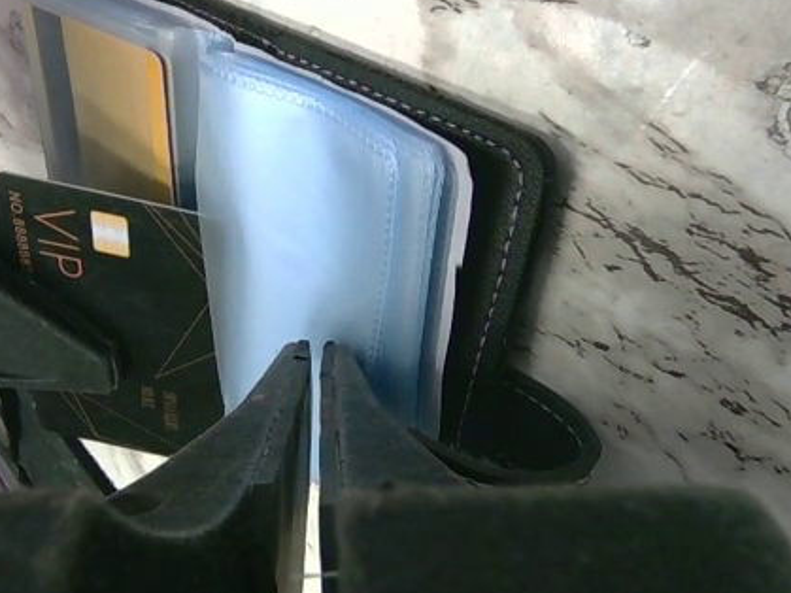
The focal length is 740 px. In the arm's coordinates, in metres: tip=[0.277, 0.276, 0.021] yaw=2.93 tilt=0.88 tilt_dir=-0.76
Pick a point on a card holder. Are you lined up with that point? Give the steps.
Card holder: at (506, 429)
Where the gripper would land if lowered vertically: (322, 359)
Gap right in the picture ≈ 0.040 m
Gap up in the picture ≈ 0.003 m
Picture right, in the arm's axes = (cos(yaw), sin(yaw)) = (cos(2.93), sin(2.93)) = (-0.978, 0.210)
Picture up, in the arm's axes = (-sin(yaw), cos(yaw)) = (-0.210, -0.978)
Move = gap right * picture right + gap up * picture up = 0.040 * (-0.978, 0.210) + 0.003 * (-0.210, -0.978) = (-0.040, 0.005) m
Goal = tip + move = (0.277, 0.276) + (-0.040, 0.005) = (0.237, 0.281) m
Distance to move = sqrt((-0.040)^2 + 0.005^2) = 0.040 m
Lined up (within 0.02 m)? 0.040 >= 0.02, so no
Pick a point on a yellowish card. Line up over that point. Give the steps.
Yellowish card: at (117, 78)
Where the gripper would land if lowered vertically: (322, 359)
Gap right in the picture ≈ -0.058 m
Gap up in the picture ≈ 0.050 m
Picture right, in the arm's axes = (cos(yaw), sin(yaw)) = (cos(2.93), sin(2.93)) = (-0.978, 0.210)
Picture up, in the arm's axes = (-sin(yaw), cos(yaw)) = (-0.210, -0.978)
Move = gap right * picture right + gap up * picture up = -0.058 * (-0.978, 0.210) + 0.050 * (-0.210, -0.978) = (0.046, -0.061) m
Goal = tip + move = (0.277, 0.276) + (0.046, -0.061) = (0.323, 0.215) m
Distance to move = sqrt(0.046^2 + (-0.061)^2) = 0.076 m
Already lined up (within 0.02 m)? 0.076 >= 0.02, so no
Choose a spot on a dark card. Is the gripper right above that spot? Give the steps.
Dark card: at (117, 257)
Where the gripper would land if lowered vertically: (322, 359)
Gap right in the picture ≈ -0.054 m
Gap up in the picture ≈ 0.010 m
Picture right, in the arm's axes = (cos(yaw), sin(yaw)) = (cos(2.93), sin(2.93)) = (-0.978, 0.210)
Picture up, in the arm's axes = (-sin(yaw), cos(yaw)) = (-0.210, -0.978)
Move = gap right * picture right + gap up * picture up = -0.054 * (-0.978, 0.210) + 0.010 * (-0.210, -0.978) = (0.051, -0.021) m
Goal = tip + move = (0.277, 0.276) + (0.051, -0.021) = (0.328, 0.255) m
Distance to move = sqrt(0.051^2 + (-0.021)^2) = 0.055 m
Lined up (within 0.02 m)? 0.055 >= 0.02, so no
